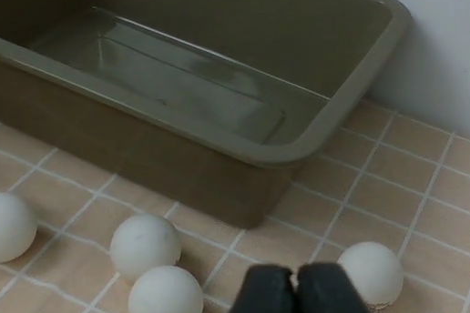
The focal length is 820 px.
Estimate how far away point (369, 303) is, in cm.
46.7
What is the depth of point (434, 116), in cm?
65.3
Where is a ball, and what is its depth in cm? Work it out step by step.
Pixel: (167, 290)
Edges: (128, 304), (202, 304)
Span in the image = 202 - 128 = 74 px
Physical span ≈ 3.9 cm
Depth = focal length · physical span / span in the image = 820 · 3.9 / 74 = 43.2 cm
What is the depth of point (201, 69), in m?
0.66
